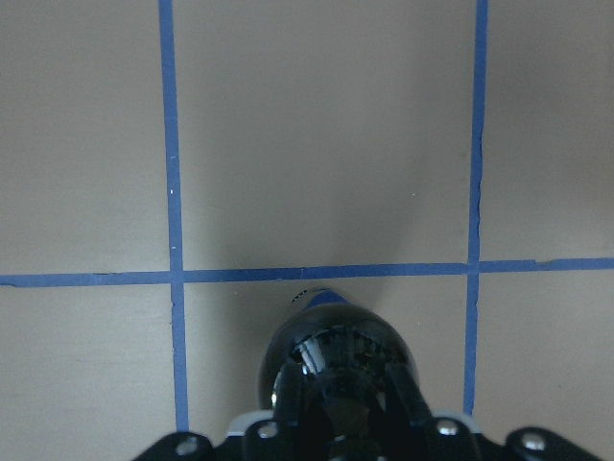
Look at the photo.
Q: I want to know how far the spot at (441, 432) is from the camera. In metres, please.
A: I'd say 0.111 m.
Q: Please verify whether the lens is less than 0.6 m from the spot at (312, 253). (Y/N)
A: Y
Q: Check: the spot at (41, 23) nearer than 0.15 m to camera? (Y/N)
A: N
